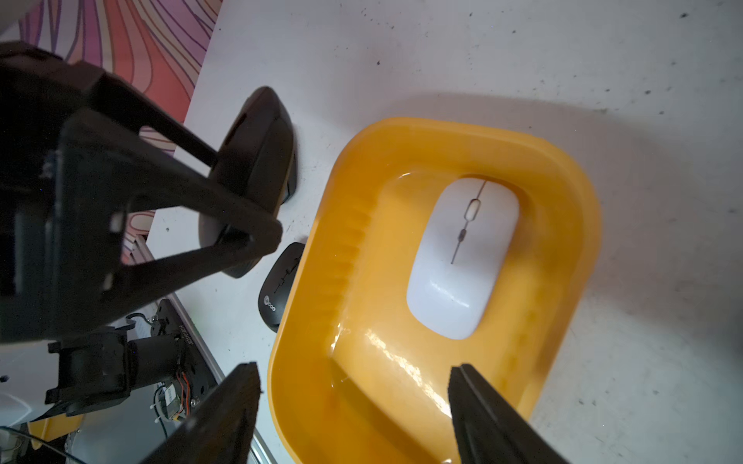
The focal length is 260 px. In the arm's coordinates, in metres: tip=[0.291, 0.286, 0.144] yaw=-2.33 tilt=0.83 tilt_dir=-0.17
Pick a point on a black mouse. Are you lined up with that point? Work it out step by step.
Black mouse: pixel (277, 285)
Where the gripper would land if lowered straight down: (443, 333)
Offset right in the picture ≈ -0.170 m
Offset up in the picture ≈ 0.032 m
Picture right, in the arm's axes = (cos(yaw), sin(yaw)) = (cos(-2.33), sin(-2.33)) = (-0.688, -0.725)
Picture up, in the arm's axes = (-sin(yaw), cos(yaw)) = (0.725, -0.688)
Move = offset right · picture right + offset up · picture up = -0.170 · (-0.688, -0.725) + 0.032 · (0.725, -0.688) = (0.140, 0.101) m
Goal = tip + move = (0.291, 0.286) + (0.140, 0.101) = (0.431, 0.387) m
Distance to move = √(0.140² + 0.101²) = 0.173 m
Lined up (within 0.02 m)? 0.173 ≥ 0.02, so no
